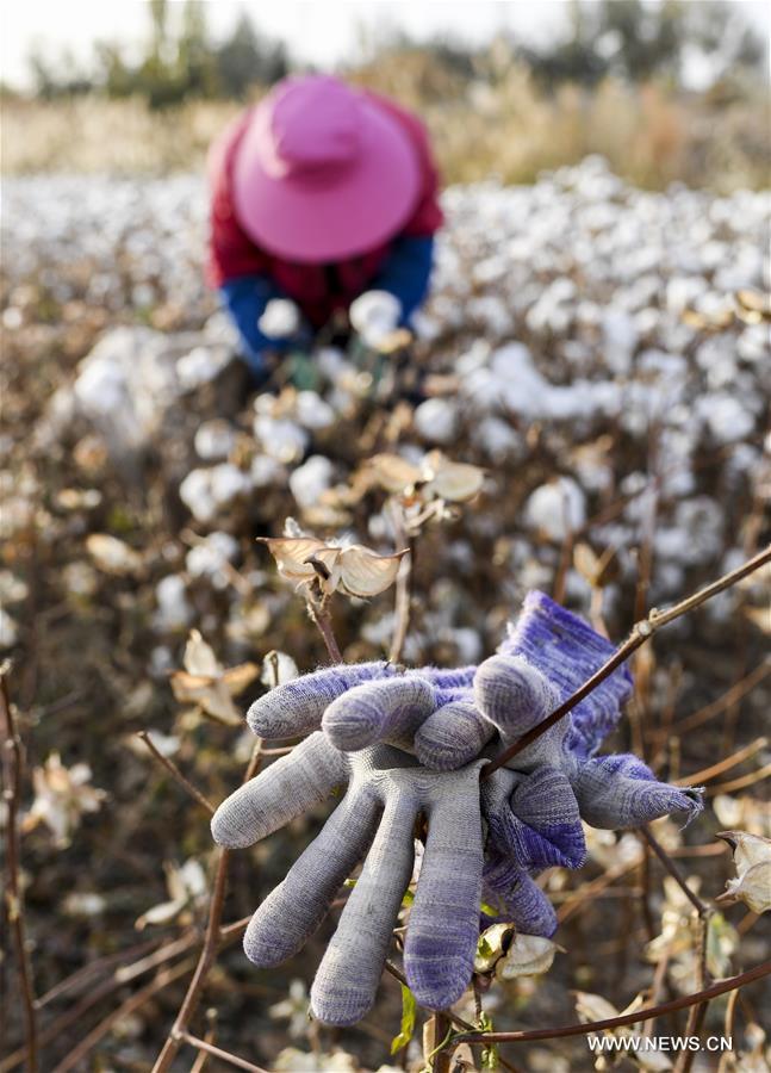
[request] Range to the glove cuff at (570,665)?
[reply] 58.1cm
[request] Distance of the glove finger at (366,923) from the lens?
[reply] 49.4cm
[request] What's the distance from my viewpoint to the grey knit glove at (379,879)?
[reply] 50.1cm
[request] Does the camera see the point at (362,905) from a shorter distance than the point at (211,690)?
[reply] yep
